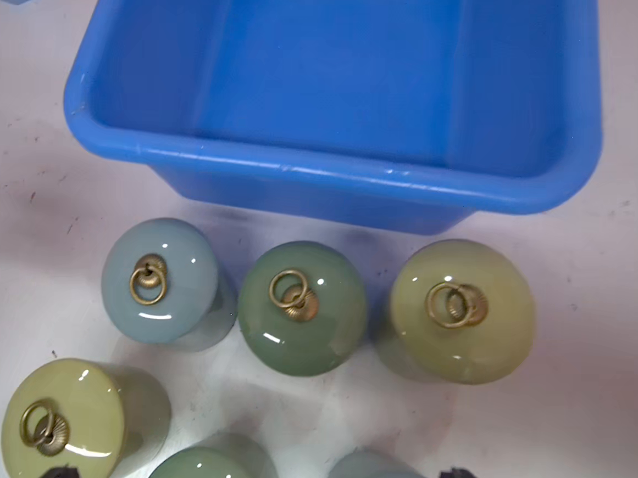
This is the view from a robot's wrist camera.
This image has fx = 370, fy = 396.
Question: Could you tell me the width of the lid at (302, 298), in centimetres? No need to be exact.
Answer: It's about 8 centimetres across.

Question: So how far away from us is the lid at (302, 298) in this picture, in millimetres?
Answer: It's roughly 218 millimetres from the lens.

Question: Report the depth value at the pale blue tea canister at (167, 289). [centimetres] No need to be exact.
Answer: About 23 centimetres.

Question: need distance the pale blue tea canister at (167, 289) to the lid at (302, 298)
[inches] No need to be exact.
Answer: Looks like 3 inches.

